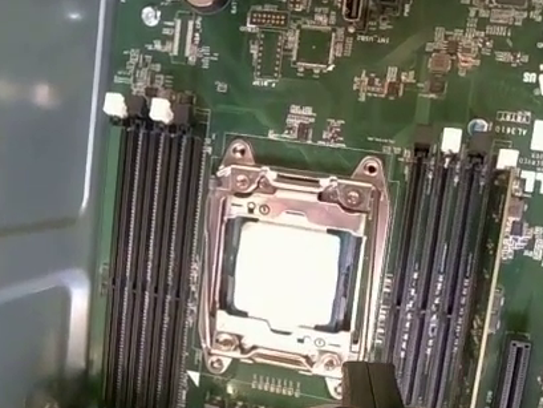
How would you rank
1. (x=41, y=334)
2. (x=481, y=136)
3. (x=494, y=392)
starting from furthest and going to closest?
(x=41, y=334) > (x=494, y=392) > (x=481, y=136)

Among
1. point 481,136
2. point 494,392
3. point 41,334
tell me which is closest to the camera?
point 481,136

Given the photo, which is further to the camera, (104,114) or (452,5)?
(104,114)

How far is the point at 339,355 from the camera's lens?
21.3 cm

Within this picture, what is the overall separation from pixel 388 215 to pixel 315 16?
85 mm

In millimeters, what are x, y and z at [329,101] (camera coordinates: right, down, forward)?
(24, -41, 212)

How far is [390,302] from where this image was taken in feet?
0.681

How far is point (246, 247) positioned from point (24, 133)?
9.1 centimetres

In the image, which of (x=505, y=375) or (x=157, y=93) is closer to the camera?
(x=505, y=375)

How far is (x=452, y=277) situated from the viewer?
0.201 metres

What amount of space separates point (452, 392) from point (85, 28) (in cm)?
21.0

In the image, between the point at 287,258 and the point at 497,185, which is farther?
the point at 287,258

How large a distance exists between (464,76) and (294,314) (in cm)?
11.6

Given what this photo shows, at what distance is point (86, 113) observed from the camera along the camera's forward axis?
0.231 metres

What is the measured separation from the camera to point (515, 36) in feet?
0.629

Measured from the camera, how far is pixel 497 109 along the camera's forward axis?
7.68 inches

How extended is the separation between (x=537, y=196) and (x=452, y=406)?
9.1 centimetres

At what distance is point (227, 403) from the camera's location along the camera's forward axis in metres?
0.233

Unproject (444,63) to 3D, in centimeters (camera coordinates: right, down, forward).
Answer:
(6.6, -5.4, 19.7)

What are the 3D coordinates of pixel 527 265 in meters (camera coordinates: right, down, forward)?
(0.100, 0.024, 0.196)

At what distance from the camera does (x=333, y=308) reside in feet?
0.694

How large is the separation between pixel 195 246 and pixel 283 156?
5.5 centimetres

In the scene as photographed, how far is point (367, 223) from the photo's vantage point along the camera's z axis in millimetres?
207
